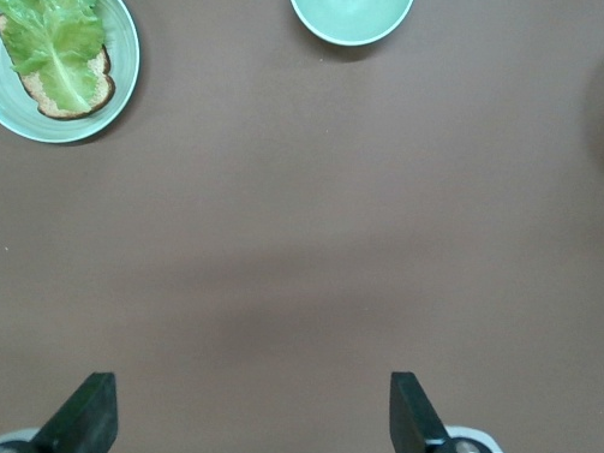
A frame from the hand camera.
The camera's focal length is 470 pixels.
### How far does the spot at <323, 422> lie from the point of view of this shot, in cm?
It's 60.2 cm away.

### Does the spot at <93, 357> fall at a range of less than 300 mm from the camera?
No.

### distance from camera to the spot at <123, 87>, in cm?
I'd say 52.5 cm.

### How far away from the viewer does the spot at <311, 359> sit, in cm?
Roughly 58.9 cm from the viewpoint.

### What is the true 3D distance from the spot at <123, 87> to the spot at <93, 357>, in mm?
Close to 336 mm.

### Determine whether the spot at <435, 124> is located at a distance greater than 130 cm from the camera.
No.

